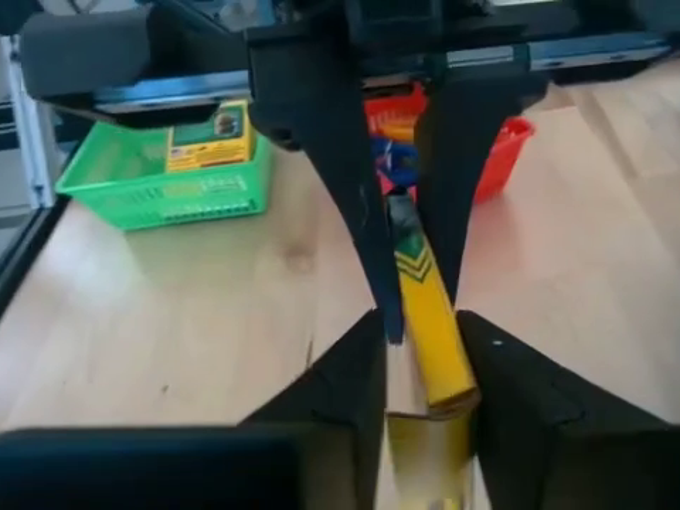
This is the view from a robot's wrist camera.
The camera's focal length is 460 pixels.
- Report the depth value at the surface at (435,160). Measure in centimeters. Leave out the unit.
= 12.6
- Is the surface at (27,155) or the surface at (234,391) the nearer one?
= surface at (234,391)
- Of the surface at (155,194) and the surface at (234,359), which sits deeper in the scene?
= surface at (155,194)
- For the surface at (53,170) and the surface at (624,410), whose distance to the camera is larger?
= surface at (53,170)
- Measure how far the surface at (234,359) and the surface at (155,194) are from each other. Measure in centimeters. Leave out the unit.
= 14.7
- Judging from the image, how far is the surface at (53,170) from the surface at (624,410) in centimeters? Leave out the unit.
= 50.2
